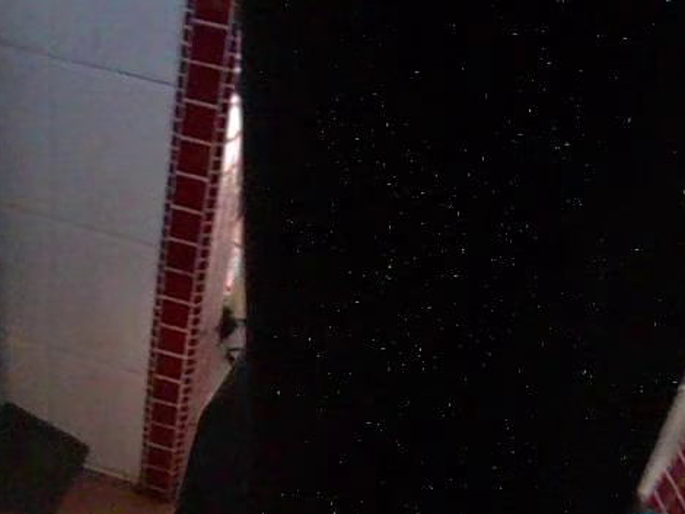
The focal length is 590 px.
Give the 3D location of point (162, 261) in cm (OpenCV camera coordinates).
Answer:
(-24.1, 0.5, 76.3)

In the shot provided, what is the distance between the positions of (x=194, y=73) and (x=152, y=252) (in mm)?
244

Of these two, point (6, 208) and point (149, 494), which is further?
point (149, 494)

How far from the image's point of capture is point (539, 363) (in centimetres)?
6.4

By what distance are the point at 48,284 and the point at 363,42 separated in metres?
0.864

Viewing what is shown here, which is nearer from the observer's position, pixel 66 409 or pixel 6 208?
pixel 6 208

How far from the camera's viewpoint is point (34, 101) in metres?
0.693

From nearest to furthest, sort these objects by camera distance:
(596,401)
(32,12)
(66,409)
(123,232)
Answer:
(596,401), (32,12), (123,232), (66,409)

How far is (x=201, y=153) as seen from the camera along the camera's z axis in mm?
690

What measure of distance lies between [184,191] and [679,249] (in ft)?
2.291

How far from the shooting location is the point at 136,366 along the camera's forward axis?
84.4cm

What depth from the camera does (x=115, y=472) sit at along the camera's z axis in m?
0.945

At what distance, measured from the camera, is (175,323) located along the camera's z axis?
802 mm

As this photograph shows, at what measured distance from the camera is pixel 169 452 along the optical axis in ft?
2.972

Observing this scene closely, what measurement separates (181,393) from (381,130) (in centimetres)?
86.0

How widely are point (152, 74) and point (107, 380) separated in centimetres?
46.8

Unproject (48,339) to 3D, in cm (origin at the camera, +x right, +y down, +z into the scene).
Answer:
(-44.1, 12.4, 84.9)

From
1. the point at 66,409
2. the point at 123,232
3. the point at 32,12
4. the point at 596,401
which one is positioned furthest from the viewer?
the point at 66,409

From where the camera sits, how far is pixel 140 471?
0.932 metres

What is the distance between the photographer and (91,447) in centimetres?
93.0

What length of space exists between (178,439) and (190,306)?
9.57 inches

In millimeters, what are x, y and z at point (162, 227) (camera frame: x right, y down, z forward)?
(-234, -38, 742)

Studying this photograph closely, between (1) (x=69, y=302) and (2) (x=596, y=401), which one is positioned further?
(1) (x=69, y=302)
